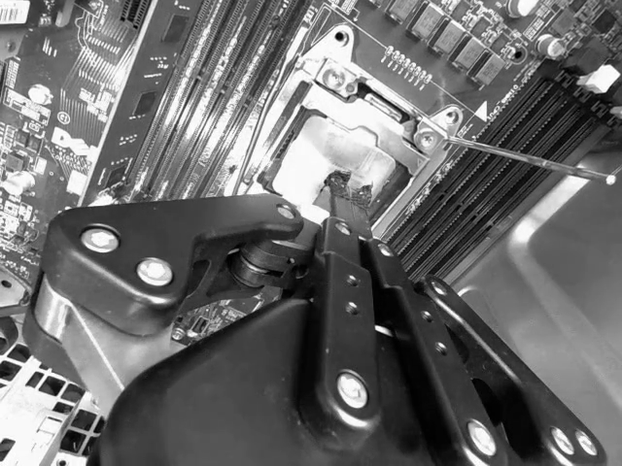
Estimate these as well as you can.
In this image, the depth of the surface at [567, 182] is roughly 17.5 cm.
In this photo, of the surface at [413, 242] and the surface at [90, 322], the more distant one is the surface at [413, 242].
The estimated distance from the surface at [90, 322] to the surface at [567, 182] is 19.4 cm.
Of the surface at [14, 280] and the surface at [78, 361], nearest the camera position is the surface at [78, 361].
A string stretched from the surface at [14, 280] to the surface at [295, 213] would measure 20.6 cm.
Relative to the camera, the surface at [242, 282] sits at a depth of 10.8 cm.
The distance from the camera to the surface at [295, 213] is 11.8 cm.
